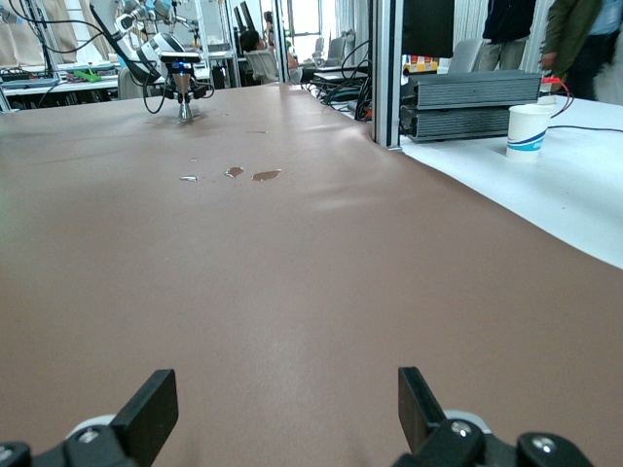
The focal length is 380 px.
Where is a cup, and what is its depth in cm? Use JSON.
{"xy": [529, 122], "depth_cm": 63.7}
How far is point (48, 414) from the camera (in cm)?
25.3
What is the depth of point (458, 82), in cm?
75.0
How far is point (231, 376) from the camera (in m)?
0.27
